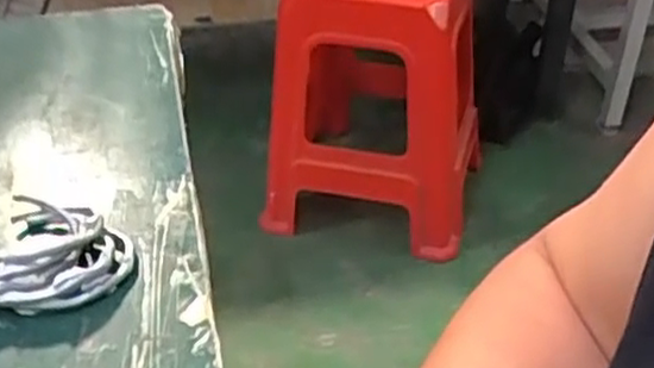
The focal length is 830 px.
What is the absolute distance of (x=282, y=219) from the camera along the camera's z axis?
1.558 m

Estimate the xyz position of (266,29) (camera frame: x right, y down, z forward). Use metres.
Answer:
(-0.146, -0.379, 2.075)

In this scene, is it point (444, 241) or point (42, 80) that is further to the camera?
point (444, 241)

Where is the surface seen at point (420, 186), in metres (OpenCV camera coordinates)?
(0.169, 0.005, 1.488)

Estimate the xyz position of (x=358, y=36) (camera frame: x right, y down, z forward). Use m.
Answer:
(0.051, -0.233, 1.328)

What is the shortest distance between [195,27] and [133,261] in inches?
68.58

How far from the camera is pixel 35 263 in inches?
15.55

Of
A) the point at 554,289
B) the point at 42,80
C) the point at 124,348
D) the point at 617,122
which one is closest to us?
the point at 554,289

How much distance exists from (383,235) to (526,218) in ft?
1.259

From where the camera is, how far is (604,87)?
1.988 meters

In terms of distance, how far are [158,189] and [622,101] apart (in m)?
1.733

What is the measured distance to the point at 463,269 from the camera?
1.558 m

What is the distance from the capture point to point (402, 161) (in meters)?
1.472

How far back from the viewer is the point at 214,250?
155.7 centimetres

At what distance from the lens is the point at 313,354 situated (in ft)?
4.348

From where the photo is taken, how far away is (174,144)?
49.9 cm

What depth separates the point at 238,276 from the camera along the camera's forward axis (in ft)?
4.877

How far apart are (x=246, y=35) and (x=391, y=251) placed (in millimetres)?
804

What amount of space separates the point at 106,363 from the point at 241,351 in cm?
96.7

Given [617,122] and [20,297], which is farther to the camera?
[617,122]

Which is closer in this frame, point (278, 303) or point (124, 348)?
point (124, 348)

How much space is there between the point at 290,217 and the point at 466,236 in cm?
33.9

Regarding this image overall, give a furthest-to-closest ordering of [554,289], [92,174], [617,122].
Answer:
1. [617,122]
2. [92,174]
3. [554,289]
